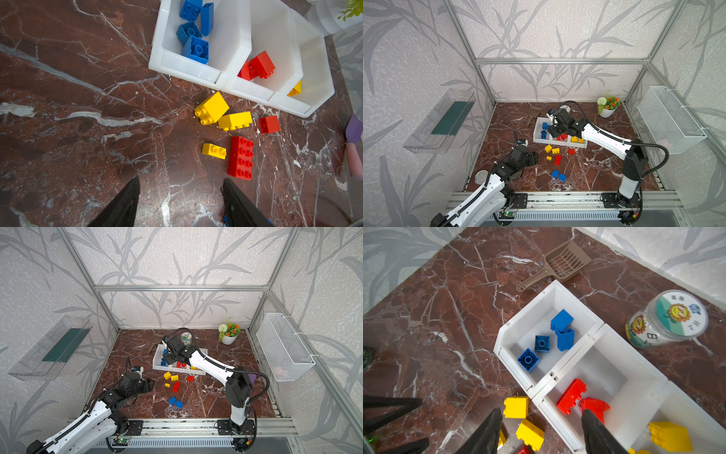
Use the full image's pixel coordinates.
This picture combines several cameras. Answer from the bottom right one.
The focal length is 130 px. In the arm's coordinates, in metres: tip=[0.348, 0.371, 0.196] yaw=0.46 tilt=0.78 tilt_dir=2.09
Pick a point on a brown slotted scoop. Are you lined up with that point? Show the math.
Brown slotted scoop: pixel (567, 262)
Where the gripper would land if lowered straight down: (543, 397)
Offset right in the picture ≈ 0.071 m
Offset up in the picture ≈ 0.319 m
Picture right, in the arm's axes = (cos(yaw), sin(yaw)) = (cos(0.46), sin(0.46)) = (0.896, 0.444)
Picture up, in the arm's axes = (-sin(yaw), cos(yaw)) = (-0.444, 0.896)
Move = offset right × picture right + offset up × picture up = 0.071 × (0.896, 0.444) + 0.319 × (-0.444, 0.896) = (-0.078, 0.317) m
Goal = tip + move = (0.348, 0.371) + (-0.078, 0.317) = (0.270, 0.688) m
Length of the move = √((-0.078)² + 0.317²) = 0.326 m
Lined up (within 0.02 m)? 0.326 ≥ 0.02, so no
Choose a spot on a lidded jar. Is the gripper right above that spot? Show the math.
Lidded jar: pixel (669, 319)
Where the gripper would land if lowered straight down: (543, 397)
Offset right in the picture ≈ 0.210 m
Offset up in the picture ≈ 0.113 m
Picture right, in the arm's axes = (cos(yaw), sin(yaw)) = (cos(0.46), sin(0.46)) = (0.896, 0.444)
Picture up, in the arm's axes = (-sin(yaw), cos(yaw)) = (-0.444, 0.896)
Move = offset right × picture right + offset up × picture up = 0.210 × (0.896, 0.444) + 0.113 × (-0.444, 0.896) = (0.138, 0.194) m
Goal = tip + move = (0.348, 0.371) + (0.138, 0.194) = (0.486, 0.565) m
Length of the move = √(0.138² + 0.194²) = 0.238 m
Lined up (within 0.02 m)? 0.238 ≥ 0.02, so no
